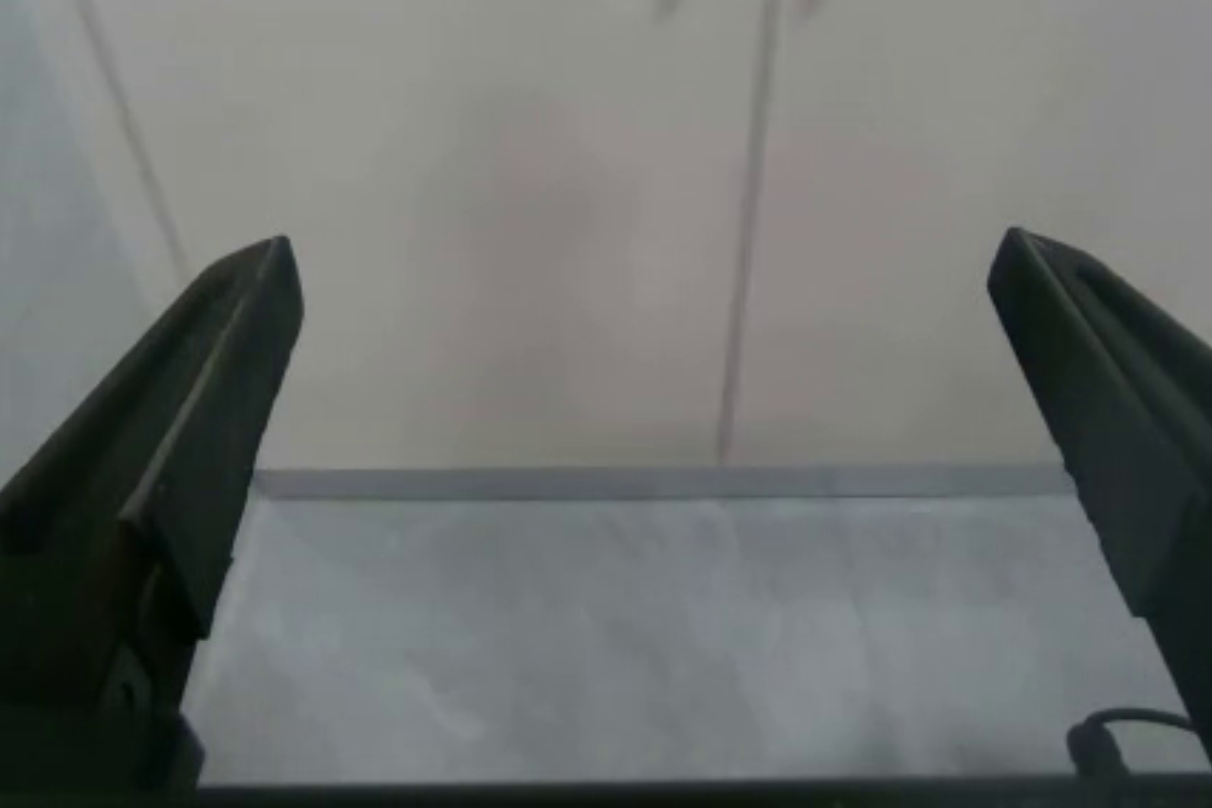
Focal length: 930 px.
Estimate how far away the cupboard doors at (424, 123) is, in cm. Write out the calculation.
True size ≈ 38.0 cm
Edges: (140, 123), (749, 123)
Size in pixels = 749 − 140 = 609 px
Depth = focal length × true size / size in pixels = 930 × 38.0 / 609 = 58.0 cm
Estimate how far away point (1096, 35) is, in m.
0.552
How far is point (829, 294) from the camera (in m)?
0.681
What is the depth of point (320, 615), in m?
0.822
